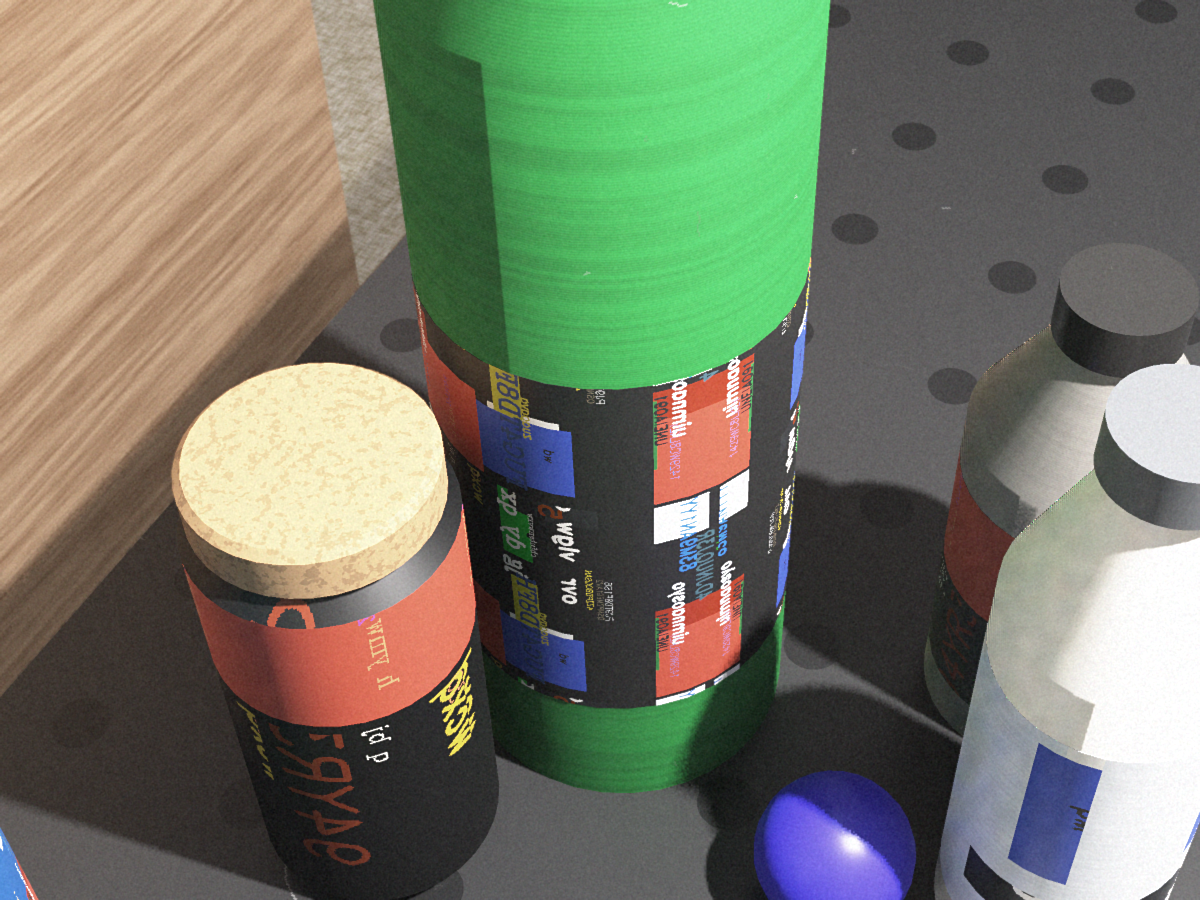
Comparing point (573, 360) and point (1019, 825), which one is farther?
point (1019, 825)

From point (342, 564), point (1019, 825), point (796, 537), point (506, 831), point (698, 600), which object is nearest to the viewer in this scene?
point (342, 564)

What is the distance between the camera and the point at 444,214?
13.99 inches

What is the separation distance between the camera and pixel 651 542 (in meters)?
0.41

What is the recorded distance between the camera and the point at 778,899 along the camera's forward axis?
1.449ft

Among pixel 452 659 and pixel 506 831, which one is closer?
pixel 452 659

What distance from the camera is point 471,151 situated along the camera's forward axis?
13.25 inches

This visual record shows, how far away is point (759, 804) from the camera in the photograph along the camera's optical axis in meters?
0.48

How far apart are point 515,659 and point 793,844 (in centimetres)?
8.2

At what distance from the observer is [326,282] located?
132.7 cm

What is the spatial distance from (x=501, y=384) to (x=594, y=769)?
14.1 centimetres

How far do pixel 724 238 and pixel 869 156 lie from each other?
0.33 meters

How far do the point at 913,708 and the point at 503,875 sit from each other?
12.2 centimetres

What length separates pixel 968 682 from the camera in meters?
0.48

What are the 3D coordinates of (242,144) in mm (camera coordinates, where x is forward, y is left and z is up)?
(1171, 229, 196)

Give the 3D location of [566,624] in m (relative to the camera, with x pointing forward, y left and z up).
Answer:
(0.435, 0.008, -0.042)

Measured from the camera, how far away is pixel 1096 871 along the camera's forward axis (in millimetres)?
400
